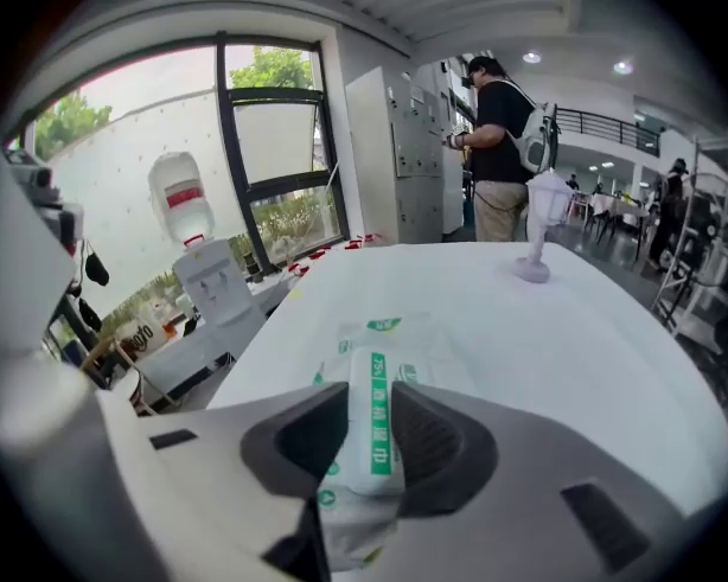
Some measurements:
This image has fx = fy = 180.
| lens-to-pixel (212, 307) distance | 79.6 cm |
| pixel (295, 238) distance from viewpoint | 167.8 cm |
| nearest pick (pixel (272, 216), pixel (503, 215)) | Pixel (503, 215) |
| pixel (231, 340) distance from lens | 90.3 cm |
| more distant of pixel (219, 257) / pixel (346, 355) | Pixel (219, 257) |
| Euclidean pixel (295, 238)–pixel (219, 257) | 98.7 cm |
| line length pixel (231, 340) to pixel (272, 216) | 109.3 cm |
